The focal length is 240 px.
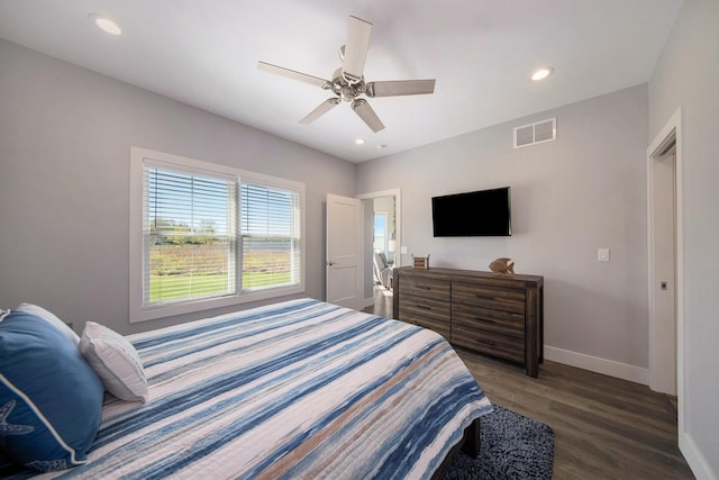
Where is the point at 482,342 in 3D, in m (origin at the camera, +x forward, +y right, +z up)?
(2.64, 1.33, -1.10)

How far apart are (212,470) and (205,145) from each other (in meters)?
3.01

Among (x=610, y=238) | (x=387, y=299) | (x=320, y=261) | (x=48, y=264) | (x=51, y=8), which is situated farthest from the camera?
(x=387, y=299)

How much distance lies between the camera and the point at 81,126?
6.78 feet

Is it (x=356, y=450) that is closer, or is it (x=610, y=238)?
(x=356, y=450)

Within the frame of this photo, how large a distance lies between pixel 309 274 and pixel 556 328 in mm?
3179

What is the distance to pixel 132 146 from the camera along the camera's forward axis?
2.30m

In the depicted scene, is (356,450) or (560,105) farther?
(560,105)

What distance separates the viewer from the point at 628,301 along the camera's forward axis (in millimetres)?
2307

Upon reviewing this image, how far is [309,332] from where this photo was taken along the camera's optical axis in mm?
1626

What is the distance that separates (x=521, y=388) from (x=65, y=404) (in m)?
2.86

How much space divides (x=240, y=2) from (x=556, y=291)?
12.1 ft

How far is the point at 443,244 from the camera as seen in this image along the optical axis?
3.52 meters

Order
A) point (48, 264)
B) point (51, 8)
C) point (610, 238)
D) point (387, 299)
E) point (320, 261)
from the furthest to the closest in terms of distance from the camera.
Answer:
point (387, 299), point (320, 261), point (610, 238), point (48, 264), point (51, 8)

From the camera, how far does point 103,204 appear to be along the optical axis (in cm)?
216

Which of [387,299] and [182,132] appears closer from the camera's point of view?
[182,132]

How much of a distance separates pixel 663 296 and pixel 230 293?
423cm

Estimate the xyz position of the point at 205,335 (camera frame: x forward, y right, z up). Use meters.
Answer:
(1.57, -0.99, -0.61)

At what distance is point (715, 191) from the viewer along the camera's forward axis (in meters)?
1.19

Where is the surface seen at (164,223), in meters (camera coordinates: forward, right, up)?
(2.51, -2.00, 0.17)

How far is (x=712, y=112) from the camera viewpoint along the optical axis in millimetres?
1217

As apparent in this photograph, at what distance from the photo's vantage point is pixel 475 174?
10.6 feet

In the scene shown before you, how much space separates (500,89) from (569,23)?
2.33 feet
